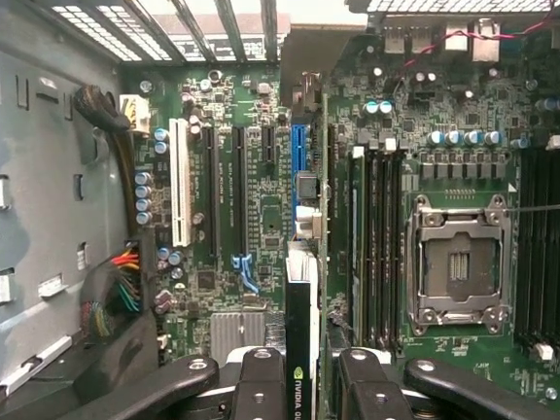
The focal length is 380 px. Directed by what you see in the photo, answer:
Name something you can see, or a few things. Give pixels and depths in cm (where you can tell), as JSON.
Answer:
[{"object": "motherboard", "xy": [238, 210], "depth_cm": 27.1}, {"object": "gpu", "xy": [305, 290]}, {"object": "processor socket", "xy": [459, 264], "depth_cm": 27.4}]

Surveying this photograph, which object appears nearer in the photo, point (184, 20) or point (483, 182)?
point (184, 20)

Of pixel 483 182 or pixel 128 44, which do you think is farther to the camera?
pixel 483 182

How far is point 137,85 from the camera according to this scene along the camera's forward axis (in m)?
0.265

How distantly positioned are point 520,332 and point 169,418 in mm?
276

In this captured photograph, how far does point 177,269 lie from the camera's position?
0.274m

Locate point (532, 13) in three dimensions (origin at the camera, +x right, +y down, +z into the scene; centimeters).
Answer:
(15.3, -11.9, 22.5)

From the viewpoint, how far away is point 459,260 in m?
0.273

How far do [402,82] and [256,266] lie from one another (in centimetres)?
16.4

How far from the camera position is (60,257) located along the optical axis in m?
0.195

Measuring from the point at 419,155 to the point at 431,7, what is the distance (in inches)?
3.73

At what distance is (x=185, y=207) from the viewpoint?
26.1 cm

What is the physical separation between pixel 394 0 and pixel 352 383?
0.202 metres

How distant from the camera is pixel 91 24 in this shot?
19.0 centimetres

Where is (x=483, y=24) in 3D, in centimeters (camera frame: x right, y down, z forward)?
(12.7, -11.5, 23.2)

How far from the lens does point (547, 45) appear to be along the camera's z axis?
0.254 m

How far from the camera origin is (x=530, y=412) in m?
0.080
